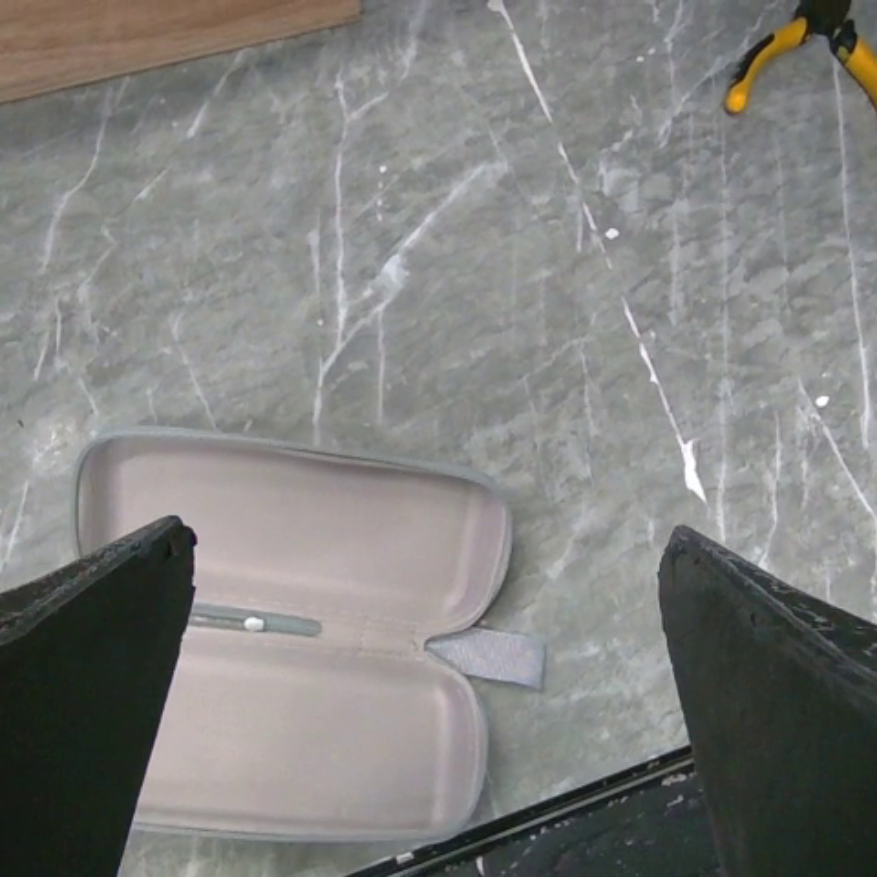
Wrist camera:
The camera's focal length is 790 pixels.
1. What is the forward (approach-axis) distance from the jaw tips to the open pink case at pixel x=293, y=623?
8 cm
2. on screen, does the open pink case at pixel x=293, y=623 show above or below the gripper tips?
Below
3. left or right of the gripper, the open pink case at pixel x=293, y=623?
Left
